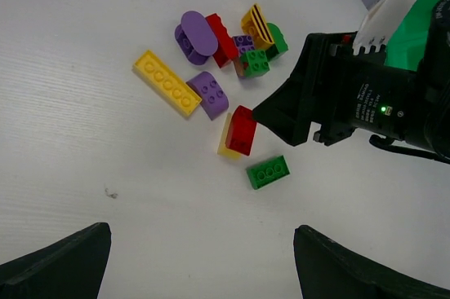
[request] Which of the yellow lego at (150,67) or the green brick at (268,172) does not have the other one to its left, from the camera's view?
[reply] the yellow lego
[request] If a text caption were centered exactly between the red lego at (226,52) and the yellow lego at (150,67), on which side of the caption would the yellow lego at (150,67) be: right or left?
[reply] left
